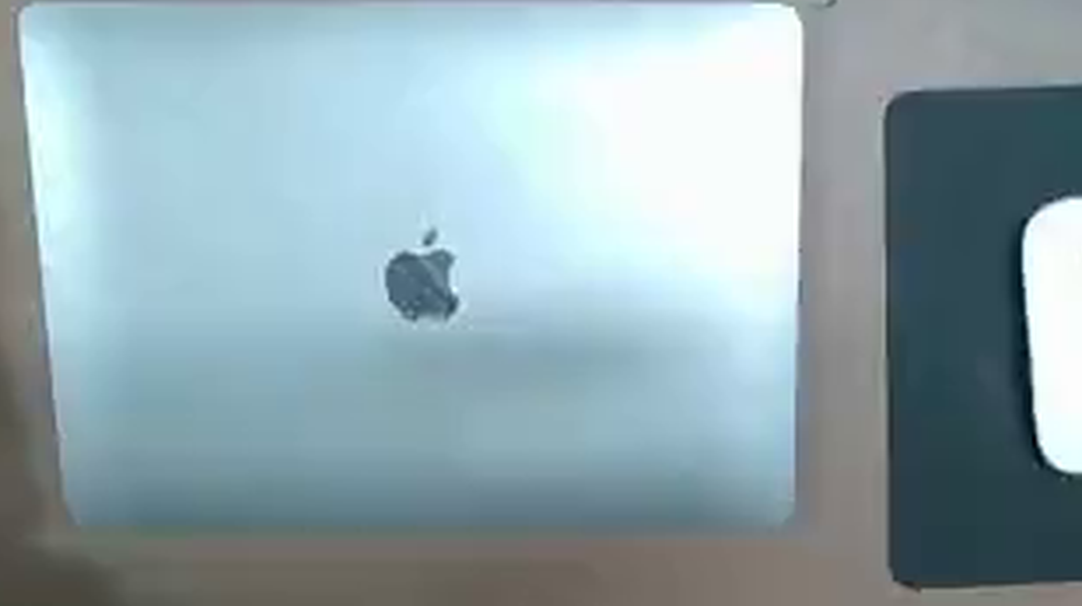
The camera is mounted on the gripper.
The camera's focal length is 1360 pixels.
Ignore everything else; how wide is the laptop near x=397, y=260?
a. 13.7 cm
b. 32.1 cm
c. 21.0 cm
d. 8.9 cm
c. 21.0 cm
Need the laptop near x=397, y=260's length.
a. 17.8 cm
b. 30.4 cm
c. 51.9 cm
b. 30.4 cm
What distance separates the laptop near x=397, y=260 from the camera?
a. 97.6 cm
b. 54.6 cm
b. 54.6 cm
